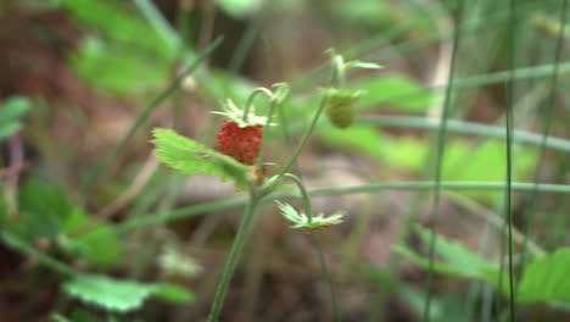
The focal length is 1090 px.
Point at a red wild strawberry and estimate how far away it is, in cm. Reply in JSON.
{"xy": [240, 142], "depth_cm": 26.0}
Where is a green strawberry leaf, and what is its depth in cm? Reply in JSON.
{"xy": [121, 292], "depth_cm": 32.8}
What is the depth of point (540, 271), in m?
0.313
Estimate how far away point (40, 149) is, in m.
0.483
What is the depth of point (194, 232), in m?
0.473
